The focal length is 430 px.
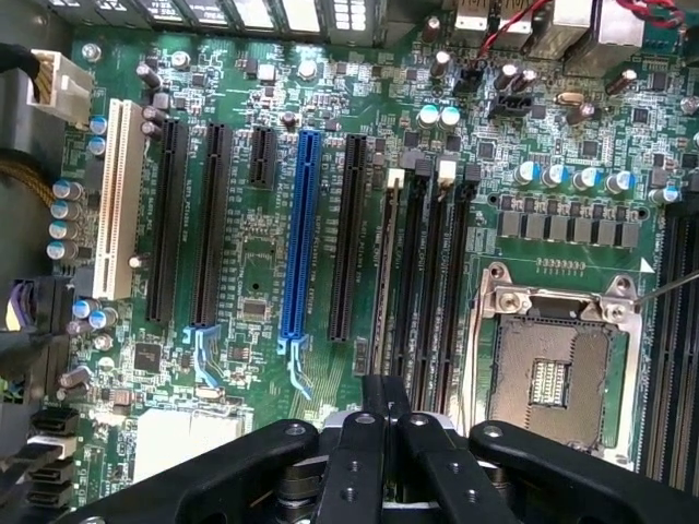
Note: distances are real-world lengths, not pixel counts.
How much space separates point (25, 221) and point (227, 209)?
87 mm

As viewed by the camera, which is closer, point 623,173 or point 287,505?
point 287,505

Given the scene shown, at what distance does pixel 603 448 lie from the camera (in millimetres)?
189

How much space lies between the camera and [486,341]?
0.191 metres

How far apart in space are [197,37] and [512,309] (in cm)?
18.7

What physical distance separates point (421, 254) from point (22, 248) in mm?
174

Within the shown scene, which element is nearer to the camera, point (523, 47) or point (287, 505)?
point (287, 505)

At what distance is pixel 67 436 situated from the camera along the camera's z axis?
19.6 centimetres

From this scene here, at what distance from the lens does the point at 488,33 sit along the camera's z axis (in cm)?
18.3

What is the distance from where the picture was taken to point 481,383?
0.191 metres

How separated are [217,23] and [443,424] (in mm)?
186

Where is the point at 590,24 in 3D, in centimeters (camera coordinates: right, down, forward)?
(9.4, -9.4, 16.5)

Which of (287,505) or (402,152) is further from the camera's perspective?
(402,152)

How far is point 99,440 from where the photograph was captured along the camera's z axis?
19.8cm

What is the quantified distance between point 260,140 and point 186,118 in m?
0.040

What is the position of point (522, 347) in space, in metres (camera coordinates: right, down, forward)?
(0.077, 0.036, 0.190)

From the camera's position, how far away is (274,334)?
7.71 inches

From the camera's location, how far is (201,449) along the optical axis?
7.55 inches

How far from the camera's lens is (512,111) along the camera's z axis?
183 millimetres

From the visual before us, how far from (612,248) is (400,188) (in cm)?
10.0

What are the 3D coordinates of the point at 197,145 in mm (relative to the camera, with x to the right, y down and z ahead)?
(-69, -55, 195)
